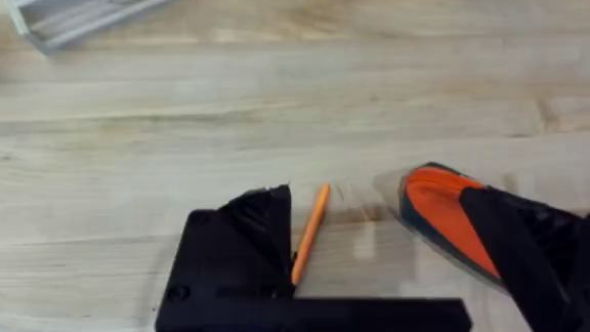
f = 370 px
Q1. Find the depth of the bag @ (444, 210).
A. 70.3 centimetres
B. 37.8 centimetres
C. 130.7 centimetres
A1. B.

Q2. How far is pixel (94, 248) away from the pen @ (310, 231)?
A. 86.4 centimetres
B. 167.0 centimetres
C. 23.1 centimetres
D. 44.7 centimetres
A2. C.

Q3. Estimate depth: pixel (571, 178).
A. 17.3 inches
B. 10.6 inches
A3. A.

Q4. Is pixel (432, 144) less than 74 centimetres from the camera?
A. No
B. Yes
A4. B.

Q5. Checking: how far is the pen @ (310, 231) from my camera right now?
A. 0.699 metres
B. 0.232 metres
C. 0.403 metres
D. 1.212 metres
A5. C.

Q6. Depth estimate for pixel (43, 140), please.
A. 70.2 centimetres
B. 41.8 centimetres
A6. B.

